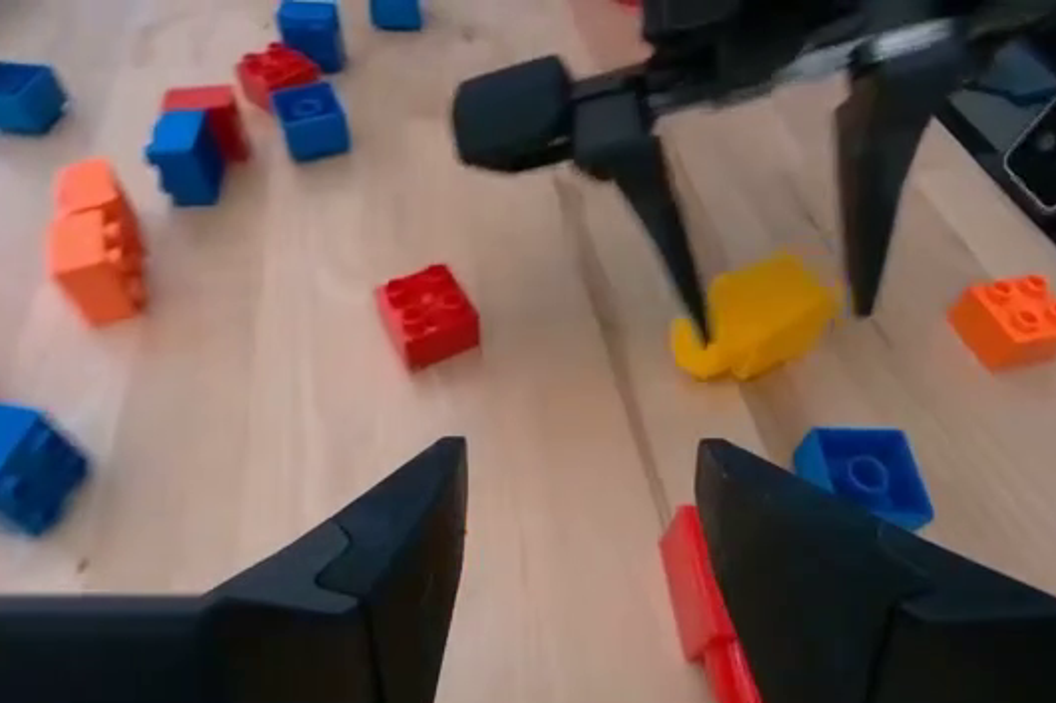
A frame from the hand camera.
(1) In the camera's view, should the gripper head left or right to get from the red block near (425, 307) to the blue block near (855, 461)?
Solution: Right.
(2) If the image is given a quarter turn clockwise, would the red block near (425, 307) end up below or above the small yellow block near (770, 305)?
Solution: Above.
